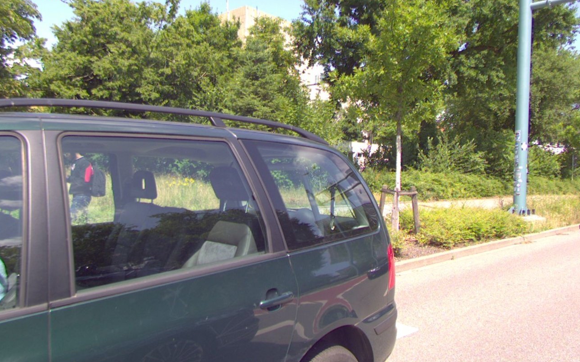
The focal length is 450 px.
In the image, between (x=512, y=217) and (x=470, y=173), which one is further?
(x=470, y=173)

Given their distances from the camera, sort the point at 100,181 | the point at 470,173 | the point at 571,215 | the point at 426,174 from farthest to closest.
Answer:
1. the point at 470,173
2. the point at 426,174
3. the point at 571,215
4. the point at 100,181

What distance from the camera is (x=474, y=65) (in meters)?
25.0

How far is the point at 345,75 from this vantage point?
343 inches

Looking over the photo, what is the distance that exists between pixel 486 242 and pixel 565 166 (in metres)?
34.3

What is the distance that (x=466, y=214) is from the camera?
10077 millimetres

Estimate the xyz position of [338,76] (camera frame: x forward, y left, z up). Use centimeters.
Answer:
(867, -89, 192)

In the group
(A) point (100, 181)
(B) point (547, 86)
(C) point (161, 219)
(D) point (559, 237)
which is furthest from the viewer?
(B) point (547, 86)

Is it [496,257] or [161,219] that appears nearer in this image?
[161,219]

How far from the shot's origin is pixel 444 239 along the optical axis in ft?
29.9

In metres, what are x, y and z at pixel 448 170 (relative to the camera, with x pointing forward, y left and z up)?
(23.48, -7.86, 0.53)

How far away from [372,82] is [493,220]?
4370 millimetres

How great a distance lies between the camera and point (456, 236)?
9.24 metres

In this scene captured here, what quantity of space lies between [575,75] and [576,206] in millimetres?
23167

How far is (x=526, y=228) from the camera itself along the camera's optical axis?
11.7 m

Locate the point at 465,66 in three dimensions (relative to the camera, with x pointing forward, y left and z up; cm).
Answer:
(2364, -881, 561)

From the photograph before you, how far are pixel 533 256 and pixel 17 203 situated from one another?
895 cm

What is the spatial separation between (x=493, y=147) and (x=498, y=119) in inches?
378

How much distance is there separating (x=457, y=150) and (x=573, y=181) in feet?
60.4

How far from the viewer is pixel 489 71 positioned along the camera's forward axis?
24087 mm

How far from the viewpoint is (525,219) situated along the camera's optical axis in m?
11.8

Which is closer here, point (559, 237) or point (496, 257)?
point (496, 257)

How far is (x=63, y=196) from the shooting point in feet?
5.41
